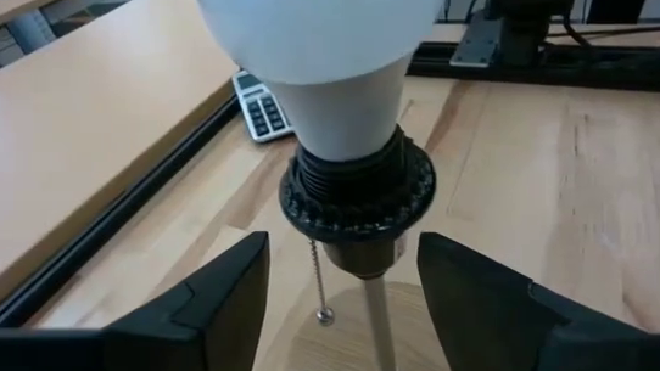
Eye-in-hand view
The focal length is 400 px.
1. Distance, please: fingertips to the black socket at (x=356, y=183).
It measures 1.9cm.
